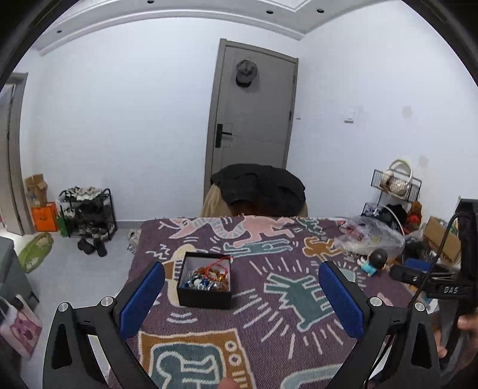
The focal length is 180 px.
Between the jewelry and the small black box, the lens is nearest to the small black box.
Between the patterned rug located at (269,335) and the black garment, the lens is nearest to the patterned rug.
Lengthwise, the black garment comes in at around 19 inches.
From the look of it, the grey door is 67 inches from the camera.
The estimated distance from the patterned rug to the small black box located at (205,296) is 6 inches.
